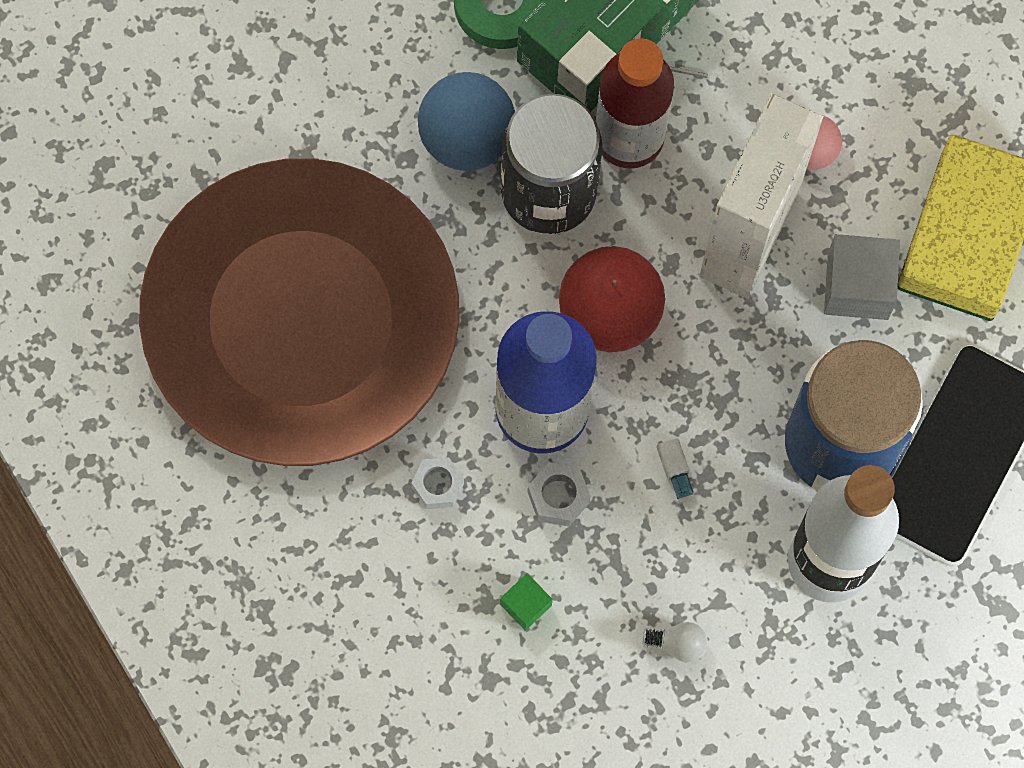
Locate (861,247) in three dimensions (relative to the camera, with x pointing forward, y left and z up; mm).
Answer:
(2244, -247, 96)

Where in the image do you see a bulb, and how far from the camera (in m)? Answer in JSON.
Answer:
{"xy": [679, 641], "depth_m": 2.191}

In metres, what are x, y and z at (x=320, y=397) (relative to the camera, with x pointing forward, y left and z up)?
(2.254, 0.136, -0.010)

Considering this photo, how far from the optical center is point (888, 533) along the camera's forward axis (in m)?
2.082

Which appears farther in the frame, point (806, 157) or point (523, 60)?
point (523, 60)

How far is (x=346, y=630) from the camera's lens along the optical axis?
7.272 ft

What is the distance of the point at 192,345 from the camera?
2257mm

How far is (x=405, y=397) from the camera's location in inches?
88.22

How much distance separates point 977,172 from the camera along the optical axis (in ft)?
7.439

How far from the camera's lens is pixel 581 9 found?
2.257 metres

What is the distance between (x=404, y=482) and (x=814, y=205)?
0.360 m

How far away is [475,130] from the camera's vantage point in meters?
2.241

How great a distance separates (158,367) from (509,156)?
29.1 centimetres

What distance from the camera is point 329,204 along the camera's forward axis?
2283 millimetres

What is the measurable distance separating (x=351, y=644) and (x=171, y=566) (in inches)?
5.43

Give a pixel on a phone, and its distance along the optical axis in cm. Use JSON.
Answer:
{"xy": [960, 455], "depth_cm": 224.6}

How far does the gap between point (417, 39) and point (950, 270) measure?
16.68 inches
